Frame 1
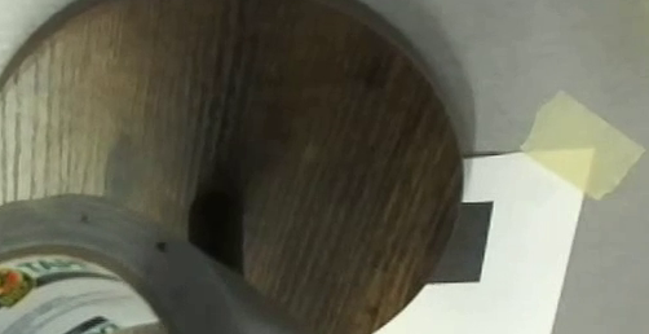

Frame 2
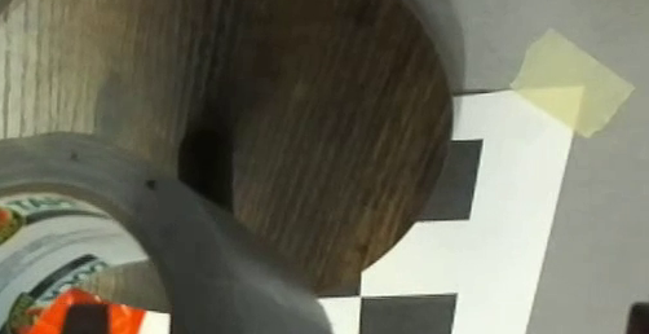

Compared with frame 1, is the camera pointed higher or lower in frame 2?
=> lower
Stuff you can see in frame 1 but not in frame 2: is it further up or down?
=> up
